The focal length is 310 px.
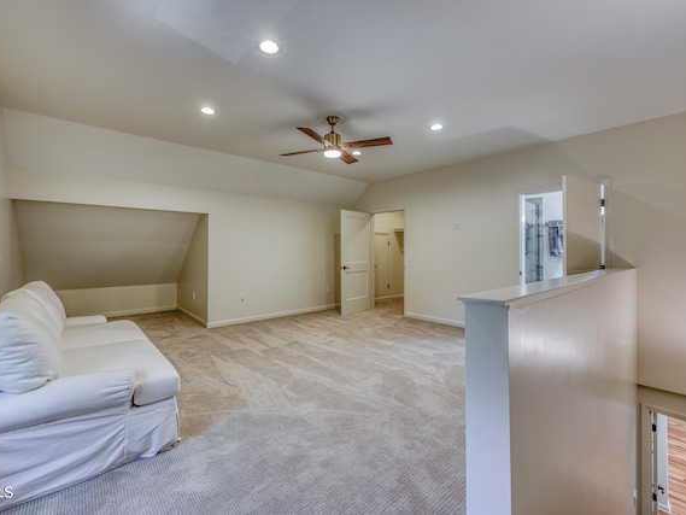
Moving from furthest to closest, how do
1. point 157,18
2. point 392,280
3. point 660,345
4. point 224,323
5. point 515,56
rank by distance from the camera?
1. point 392,280
2. point 224,323
3. point 660,345
4. point 515,56
5. point 157,18

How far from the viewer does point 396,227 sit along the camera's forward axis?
8.13 m

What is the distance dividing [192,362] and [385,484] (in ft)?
8.61

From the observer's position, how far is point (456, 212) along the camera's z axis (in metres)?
4.98

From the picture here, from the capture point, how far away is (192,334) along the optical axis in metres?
4.55

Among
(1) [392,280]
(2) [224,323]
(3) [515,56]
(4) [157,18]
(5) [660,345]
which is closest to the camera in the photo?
(4) [157,18]

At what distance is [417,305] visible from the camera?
5.55 meters

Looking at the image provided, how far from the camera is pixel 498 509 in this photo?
40.5 inches

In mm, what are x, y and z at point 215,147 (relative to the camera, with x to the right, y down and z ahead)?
(-1696, -1453, 4044)

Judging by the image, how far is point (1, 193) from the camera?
3.10 meters

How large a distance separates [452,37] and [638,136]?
9.47 ft

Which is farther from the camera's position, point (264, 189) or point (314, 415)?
point (264, 189)

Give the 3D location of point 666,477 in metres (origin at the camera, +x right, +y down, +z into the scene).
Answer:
(4.04, 2.75, 3.95)

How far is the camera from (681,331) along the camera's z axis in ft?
10.4

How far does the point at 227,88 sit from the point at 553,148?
3.92 m

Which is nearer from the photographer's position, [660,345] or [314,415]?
[314,415]

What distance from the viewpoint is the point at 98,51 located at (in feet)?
6.78

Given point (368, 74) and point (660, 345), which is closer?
point (368, 74)

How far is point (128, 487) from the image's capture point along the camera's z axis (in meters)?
1.63

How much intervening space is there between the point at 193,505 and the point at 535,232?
17.1 feet

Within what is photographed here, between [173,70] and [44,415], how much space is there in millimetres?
2360

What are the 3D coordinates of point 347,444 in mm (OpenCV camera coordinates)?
(29, 1238, 2044)

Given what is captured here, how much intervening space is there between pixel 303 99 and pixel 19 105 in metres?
2.73
